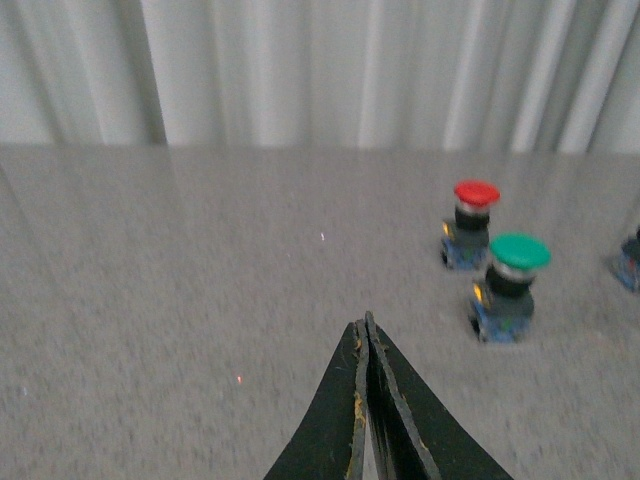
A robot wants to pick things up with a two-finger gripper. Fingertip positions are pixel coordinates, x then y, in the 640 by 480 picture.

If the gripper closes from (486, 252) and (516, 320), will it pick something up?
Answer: Yes

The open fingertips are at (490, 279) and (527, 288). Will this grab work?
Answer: No

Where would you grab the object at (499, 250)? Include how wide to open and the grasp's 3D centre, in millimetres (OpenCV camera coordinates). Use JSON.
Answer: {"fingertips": [[465, 271], [555, 297]], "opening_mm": 59, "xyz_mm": [131, 26, 276]}

